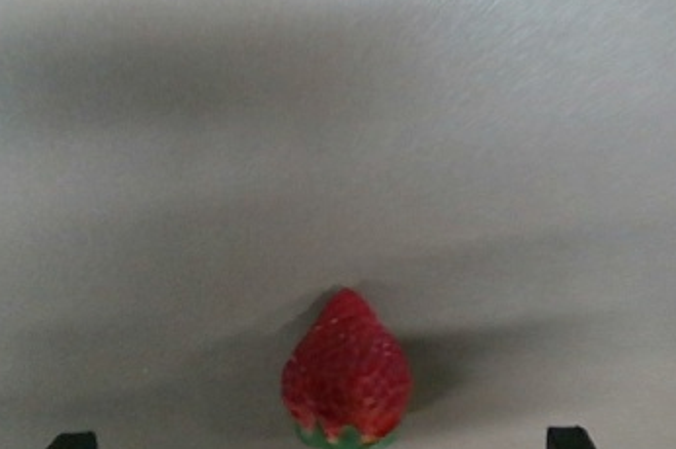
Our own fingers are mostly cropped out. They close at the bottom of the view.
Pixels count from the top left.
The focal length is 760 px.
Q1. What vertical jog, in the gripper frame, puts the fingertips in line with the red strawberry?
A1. up by 0.8cm

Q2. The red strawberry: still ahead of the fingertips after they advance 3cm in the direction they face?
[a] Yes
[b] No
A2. b

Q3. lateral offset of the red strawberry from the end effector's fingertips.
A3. right by 0.4cm

